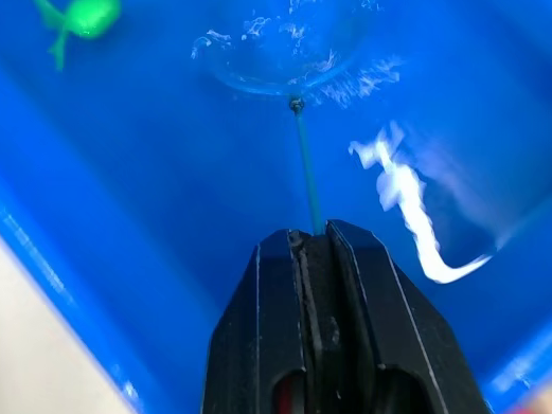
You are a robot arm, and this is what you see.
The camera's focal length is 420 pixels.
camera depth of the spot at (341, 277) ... 7.1 centimeters.
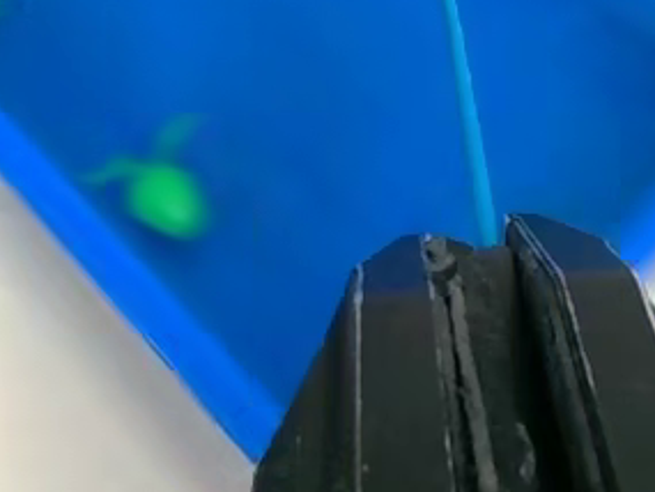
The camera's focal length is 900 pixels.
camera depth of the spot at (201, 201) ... 27.3 centimeters.
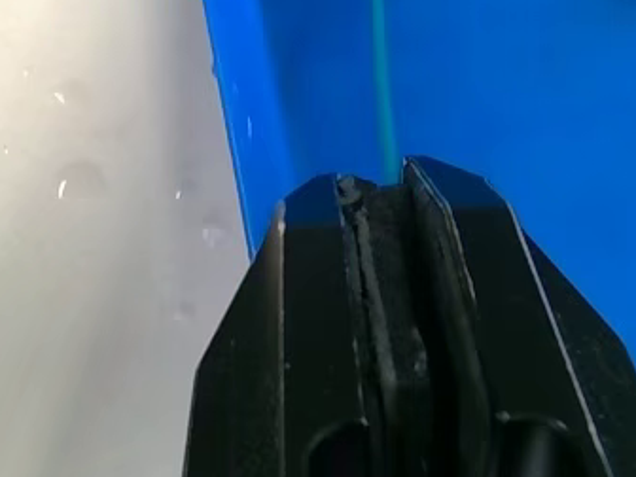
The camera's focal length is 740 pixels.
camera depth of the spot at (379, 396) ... 6.2 centimeters.
